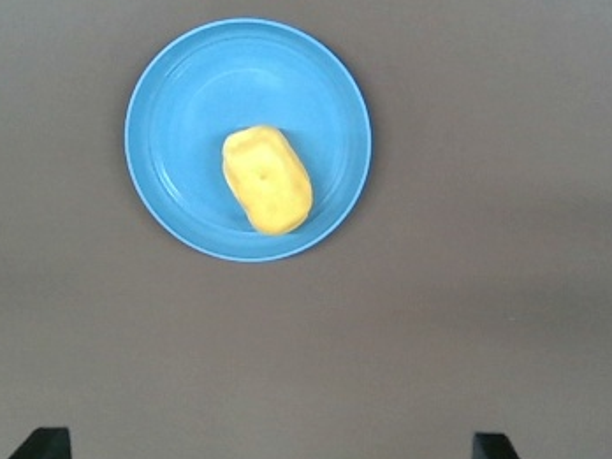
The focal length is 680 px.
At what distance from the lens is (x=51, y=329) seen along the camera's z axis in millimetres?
621

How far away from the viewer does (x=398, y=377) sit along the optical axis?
62.2cm

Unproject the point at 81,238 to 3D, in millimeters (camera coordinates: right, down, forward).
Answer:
(-194, 7, 596)

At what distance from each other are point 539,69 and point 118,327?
0.426 meters

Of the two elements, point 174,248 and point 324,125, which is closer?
point 324,125

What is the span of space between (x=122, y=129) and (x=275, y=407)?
285 mm

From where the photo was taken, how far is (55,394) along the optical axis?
639mm

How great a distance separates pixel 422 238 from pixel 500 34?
0.593 feet

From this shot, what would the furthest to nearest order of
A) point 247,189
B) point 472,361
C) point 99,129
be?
point 472,361, point 99,129, point 247,189

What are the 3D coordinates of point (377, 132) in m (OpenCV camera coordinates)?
(0.059, -0.081, 0.563)

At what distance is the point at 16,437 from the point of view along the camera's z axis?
65.2 centimetres

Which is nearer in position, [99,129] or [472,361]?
[99,129]

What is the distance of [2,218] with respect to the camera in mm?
594

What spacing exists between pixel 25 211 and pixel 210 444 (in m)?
0.270

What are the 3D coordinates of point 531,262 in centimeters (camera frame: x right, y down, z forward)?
(19.7, 2.9, 58.9)

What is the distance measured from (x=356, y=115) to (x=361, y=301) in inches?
6.55

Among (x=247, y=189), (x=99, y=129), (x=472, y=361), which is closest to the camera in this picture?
(x=247, y=189)

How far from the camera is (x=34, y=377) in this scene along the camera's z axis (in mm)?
634

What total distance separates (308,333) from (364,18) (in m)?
0.276

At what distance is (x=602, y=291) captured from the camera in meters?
0.594

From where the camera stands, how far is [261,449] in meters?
0.647

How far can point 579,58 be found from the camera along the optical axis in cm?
54.2
